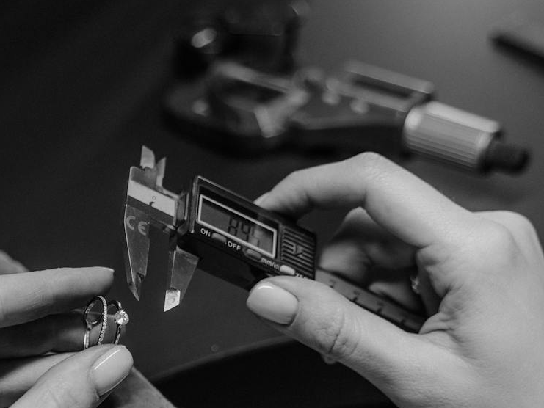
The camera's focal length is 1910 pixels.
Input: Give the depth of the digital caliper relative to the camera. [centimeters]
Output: 84.5 centimetres
